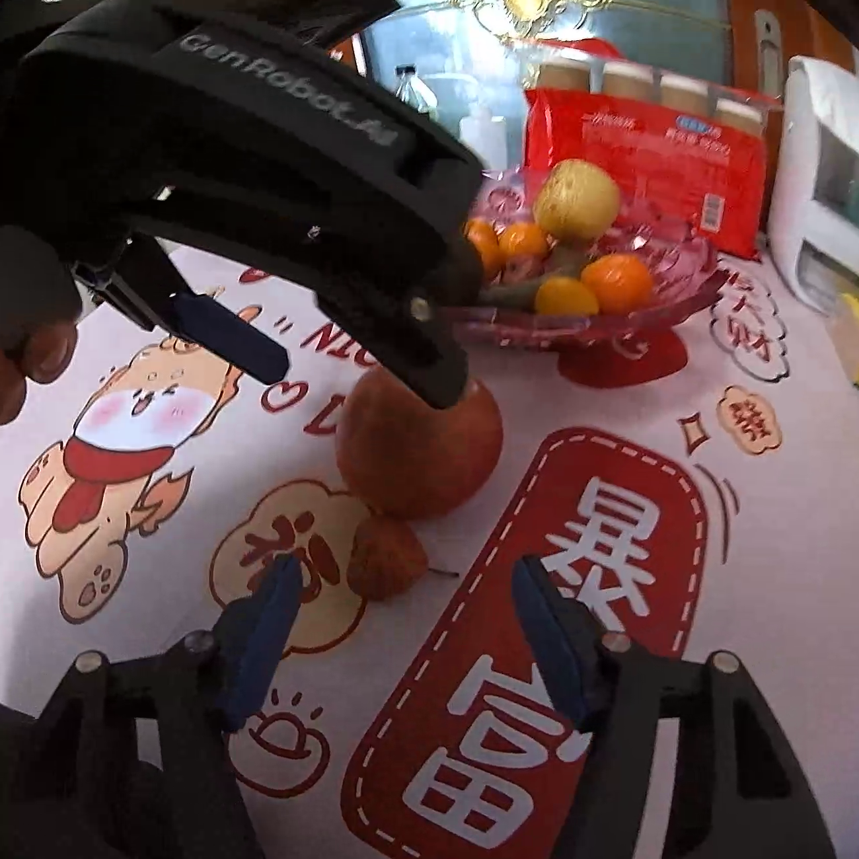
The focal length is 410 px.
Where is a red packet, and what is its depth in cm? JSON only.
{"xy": [643, 166], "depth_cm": 28.1}
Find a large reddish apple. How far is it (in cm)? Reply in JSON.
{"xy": [419, 456], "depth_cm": 13.6}
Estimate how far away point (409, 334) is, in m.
0.09
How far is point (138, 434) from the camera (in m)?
0.24
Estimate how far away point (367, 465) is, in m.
0.14
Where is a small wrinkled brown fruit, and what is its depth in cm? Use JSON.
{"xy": [387, 559], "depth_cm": 13.5}
